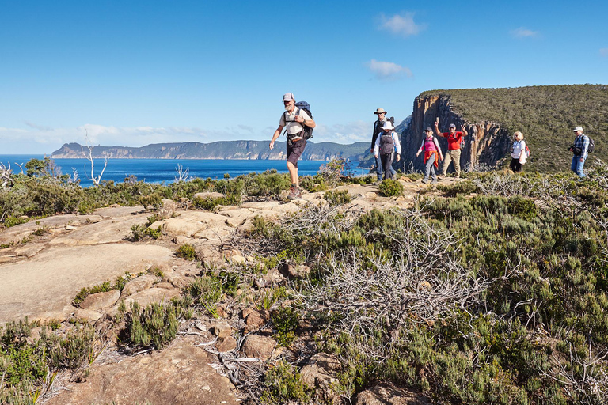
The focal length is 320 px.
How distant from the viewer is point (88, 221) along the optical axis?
7363mm

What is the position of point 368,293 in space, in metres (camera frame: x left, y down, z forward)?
(-0.64, 0.90, 3.18)

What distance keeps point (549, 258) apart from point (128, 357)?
4551mm

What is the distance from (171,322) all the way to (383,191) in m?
6.09

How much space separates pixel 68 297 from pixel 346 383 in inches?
138

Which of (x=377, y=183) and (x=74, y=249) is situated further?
(x=377, y=183)

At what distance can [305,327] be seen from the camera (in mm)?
3424

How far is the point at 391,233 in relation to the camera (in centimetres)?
457

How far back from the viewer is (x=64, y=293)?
402 cm

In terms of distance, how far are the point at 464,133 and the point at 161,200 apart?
9915 mm

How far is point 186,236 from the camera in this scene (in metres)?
6.00

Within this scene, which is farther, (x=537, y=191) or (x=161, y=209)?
(x=161, y=209)

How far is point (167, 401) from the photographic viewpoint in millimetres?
2494

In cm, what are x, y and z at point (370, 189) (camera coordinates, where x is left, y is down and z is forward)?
(-190, -37, 913)

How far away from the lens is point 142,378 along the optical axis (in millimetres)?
2746

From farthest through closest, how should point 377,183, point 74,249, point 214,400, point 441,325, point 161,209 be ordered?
1. point 377,183
2. point 161,209
3. point 74,249
4. point 441,325
5. point 214,400

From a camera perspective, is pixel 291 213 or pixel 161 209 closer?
pixel 291 213

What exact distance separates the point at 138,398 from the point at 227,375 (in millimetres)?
690

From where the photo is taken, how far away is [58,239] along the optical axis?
6.16m

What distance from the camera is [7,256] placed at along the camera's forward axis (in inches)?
213

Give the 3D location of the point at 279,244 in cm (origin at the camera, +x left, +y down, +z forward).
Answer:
(38, 67, 506)

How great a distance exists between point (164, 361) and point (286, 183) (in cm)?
649

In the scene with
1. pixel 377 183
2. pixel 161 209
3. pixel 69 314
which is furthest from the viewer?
pixel 377 183
